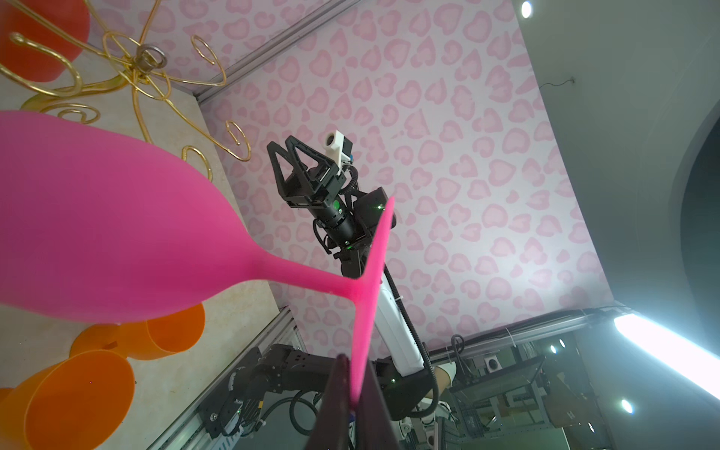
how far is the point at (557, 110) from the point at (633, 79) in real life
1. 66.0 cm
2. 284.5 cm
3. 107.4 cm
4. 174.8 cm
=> 1
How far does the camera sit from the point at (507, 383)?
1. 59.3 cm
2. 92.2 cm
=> 1
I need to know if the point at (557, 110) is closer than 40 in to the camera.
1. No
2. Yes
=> 1
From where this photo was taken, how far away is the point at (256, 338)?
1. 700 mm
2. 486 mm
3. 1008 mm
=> 1
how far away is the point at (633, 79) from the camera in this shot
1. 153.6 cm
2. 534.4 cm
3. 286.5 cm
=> 1
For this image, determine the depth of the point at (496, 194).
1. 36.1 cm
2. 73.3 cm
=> 2
